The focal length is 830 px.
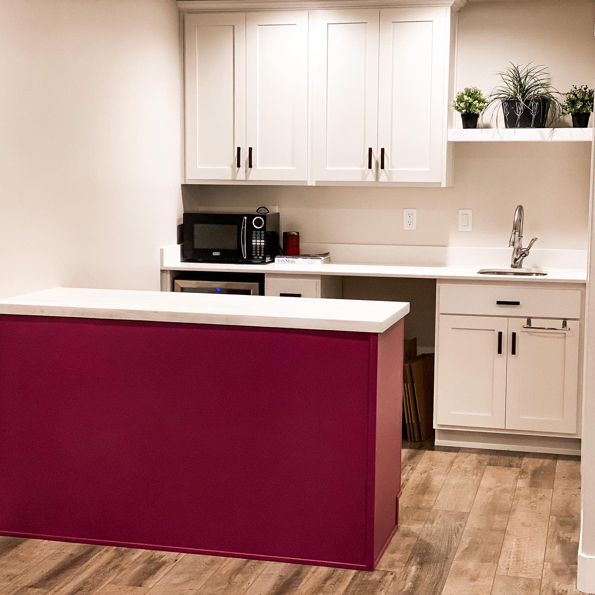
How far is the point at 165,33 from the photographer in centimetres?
415

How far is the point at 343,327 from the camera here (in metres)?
2.53

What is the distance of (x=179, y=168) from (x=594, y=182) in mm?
2472

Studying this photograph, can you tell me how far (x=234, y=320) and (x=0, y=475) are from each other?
3.40 feet

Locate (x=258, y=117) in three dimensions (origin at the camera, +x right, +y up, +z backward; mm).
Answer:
(-201, 934, -4305)

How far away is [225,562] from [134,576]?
0.96 ft

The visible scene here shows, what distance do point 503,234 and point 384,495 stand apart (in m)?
2.07

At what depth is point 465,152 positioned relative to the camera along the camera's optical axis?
4.39 metres

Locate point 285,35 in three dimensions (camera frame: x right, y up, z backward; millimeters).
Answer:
(-60, 1339, -4227)

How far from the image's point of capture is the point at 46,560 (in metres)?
2.68

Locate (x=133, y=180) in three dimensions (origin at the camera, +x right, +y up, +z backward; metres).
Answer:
(-0.76, 0.54, -3.84)

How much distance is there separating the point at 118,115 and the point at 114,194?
0.36 metres

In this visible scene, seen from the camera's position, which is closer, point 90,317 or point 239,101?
point 90,317

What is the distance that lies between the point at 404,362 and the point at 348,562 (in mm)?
1730

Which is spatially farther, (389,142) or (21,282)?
(389,142)

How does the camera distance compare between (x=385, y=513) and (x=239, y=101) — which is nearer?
(x=385, y=513)

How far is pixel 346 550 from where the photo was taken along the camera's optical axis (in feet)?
8.67

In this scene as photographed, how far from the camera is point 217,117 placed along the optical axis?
4359mm

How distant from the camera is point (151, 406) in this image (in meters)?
2.74

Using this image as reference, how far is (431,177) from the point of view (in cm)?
414

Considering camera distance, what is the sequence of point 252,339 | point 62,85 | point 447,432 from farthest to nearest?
point 447,432 → point 62,85 → point 252,339

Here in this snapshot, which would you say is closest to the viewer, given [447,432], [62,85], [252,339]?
[252,339]

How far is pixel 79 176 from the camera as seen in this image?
3365 millimetres
